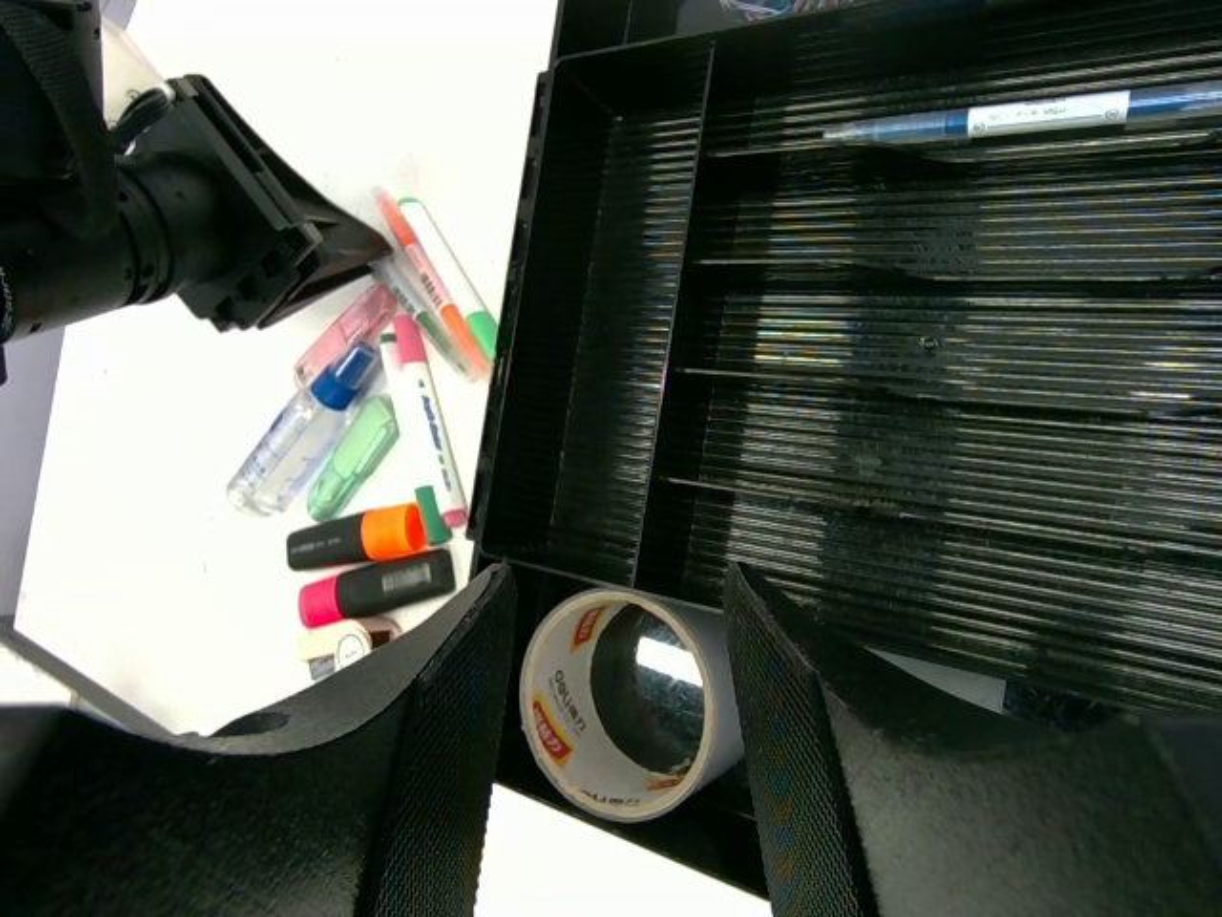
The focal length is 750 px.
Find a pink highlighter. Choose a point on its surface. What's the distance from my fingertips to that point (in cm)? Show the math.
Where the fingertips would meet: pixel (619, 561), depth ≈ 14.9 cm
Pink highlighter: pixel (371, 310), depth ≈ 42.5 cm
Ahead = object depth - fingertip depth = 42.5 - 14.9 = 27.6 cm
Right of the fingertips ≈ -14.3 cm
Down from the fingertips ≈ -10.9 cm
Total distance = sqrt(ahead^2 + right^2 + down^2) = sqrt(27.6^2 + (-14.3)^2 + (-10.9)^2) = 32.9 cm
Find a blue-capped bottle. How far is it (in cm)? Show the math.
Location: (287, 459)
Edge pixels: (281, 411), (334, 450)
Size in the image = sqrt((334 - 281)^2 + (450 - 411)^2) = 66 px
True size ≈ 3.6 cm
Depth = focal length * true size / size in the image = 750 * 3.6 / 66 = 40.9 cm
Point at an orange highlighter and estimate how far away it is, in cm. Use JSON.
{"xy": [430, 281], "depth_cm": 40.8}
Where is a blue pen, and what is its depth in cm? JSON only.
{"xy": [1169, 104], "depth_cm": 23.3}
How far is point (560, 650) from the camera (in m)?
0.31
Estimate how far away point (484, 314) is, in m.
0.39
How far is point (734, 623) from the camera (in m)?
0.14
